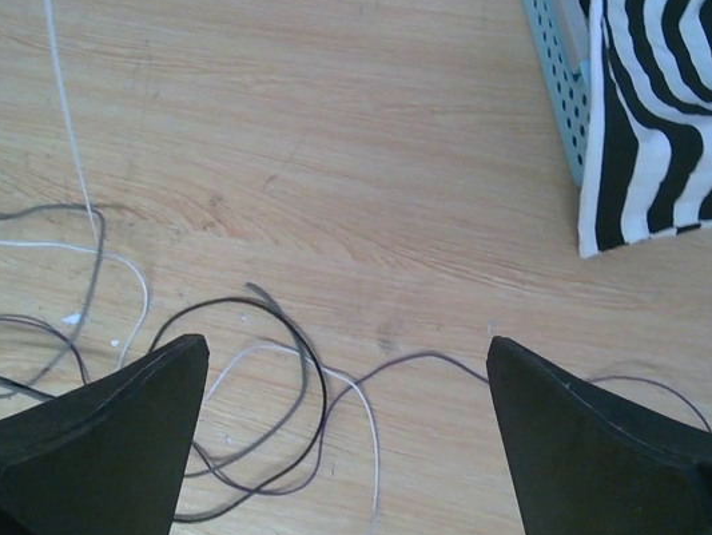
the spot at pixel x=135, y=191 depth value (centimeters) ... 40
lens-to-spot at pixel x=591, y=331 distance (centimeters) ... 36
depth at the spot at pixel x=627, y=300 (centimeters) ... 37
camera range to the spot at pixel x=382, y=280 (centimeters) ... 38
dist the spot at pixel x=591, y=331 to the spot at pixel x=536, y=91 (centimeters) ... 19
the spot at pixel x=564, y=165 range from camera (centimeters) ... 40
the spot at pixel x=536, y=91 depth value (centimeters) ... 41
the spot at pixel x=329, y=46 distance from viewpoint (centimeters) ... 42
